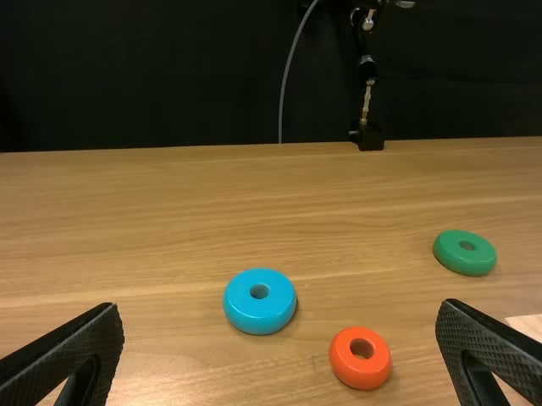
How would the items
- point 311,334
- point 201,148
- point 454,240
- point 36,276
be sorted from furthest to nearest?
point 201,148 → point 454,240 → point 36,276 → point 311,334

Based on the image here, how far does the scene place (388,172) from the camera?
0.524m

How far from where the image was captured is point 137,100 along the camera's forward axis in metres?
0.634

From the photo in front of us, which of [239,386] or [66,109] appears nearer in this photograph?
[239,386]

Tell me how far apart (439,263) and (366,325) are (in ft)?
0.406

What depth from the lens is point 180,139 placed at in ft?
2.244

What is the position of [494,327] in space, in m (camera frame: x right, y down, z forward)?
(0.045, 0.026, 0.066)

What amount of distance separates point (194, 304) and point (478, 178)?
1.549 feet

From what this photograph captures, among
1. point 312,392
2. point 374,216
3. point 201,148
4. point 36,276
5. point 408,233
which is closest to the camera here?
point 312,392

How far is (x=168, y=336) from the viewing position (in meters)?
0.259

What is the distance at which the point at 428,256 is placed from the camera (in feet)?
1.150

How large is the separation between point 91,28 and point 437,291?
657 mm

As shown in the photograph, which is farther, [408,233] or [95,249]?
[408,233]

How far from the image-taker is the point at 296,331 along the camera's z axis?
0.265 metres

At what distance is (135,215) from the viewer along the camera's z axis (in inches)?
15.86

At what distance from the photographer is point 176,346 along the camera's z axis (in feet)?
0.824

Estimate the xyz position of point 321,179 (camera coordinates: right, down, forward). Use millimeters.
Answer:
(71, -32, 497)

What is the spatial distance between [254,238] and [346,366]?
178mm

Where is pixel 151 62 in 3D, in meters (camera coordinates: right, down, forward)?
(-0.226, -0.256, 0.605)

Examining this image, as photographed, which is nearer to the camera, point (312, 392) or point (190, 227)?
point (312, 392)

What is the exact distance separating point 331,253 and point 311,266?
1.23 inches

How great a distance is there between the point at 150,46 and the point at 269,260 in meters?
0.478

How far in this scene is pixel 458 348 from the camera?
70mm
